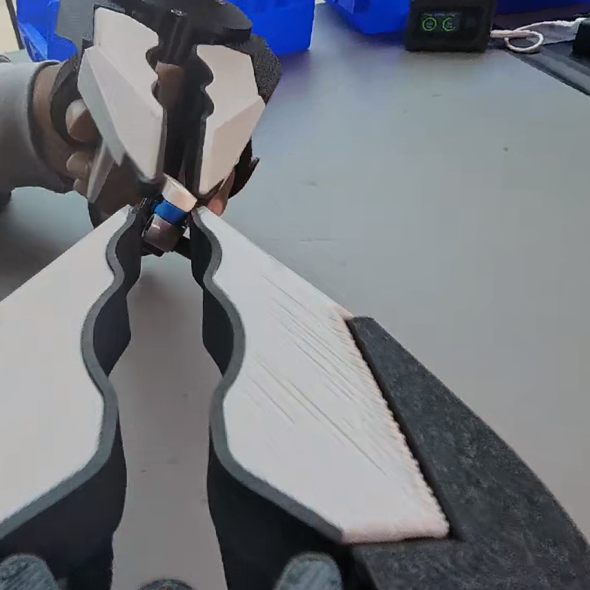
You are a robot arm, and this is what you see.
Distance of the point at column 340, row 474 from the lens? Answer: around 7.4 centimeters
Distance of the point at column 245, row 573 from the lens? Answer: around 19.3 centimeters
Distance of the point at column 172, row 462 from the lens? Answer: around 22.4 centimeters
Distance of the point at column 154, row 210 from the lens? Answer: around 14.0 centimeters
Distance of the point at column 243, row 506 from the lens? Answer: around 7.3 centimeters
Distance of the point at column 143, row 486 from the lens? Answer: around 21.5 centimeters
